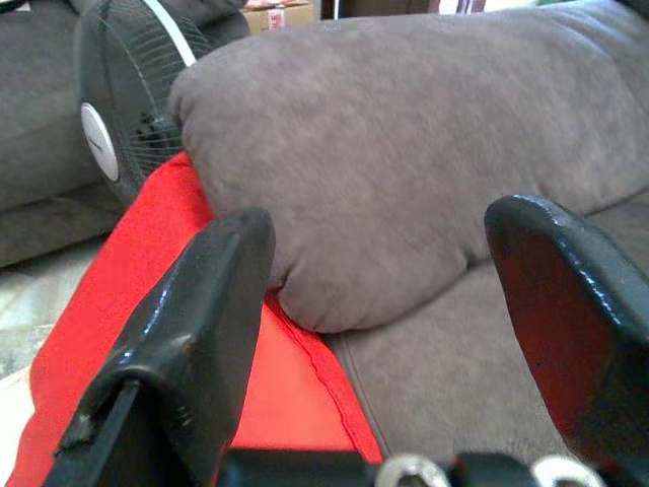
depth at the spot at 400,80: 280 millimeters.
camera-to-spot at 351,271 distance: 242 millimeters.
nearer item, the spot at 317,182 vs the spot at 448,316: The spot at 317,182.
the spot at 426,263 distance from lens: 260 millimeters.
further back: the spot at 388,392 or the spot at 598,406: The spot at 388,392.
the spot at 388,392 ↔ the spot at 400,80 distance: 207 millimeters.
